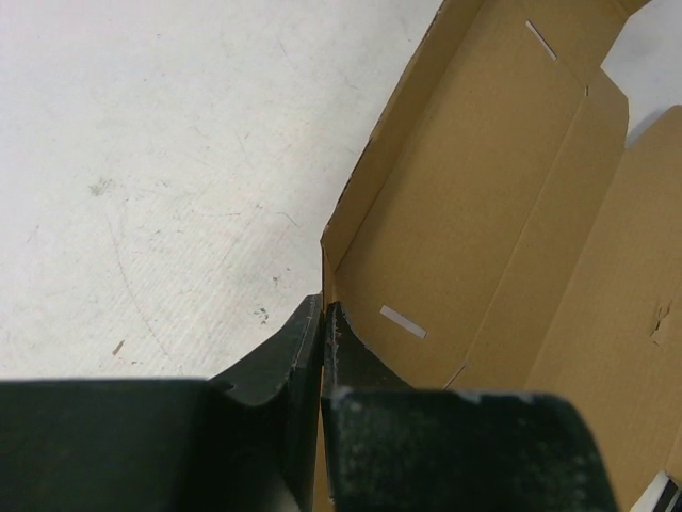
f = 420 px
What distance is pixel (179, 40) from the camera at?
0.353 m
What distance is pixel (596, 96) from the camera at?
0.276 m
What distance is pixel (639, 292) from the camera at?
0.269 m
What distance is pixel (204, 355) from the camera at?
0.298 m
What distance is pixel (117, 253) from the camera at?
0.322 m
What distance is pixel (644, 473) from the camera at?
0.249 m
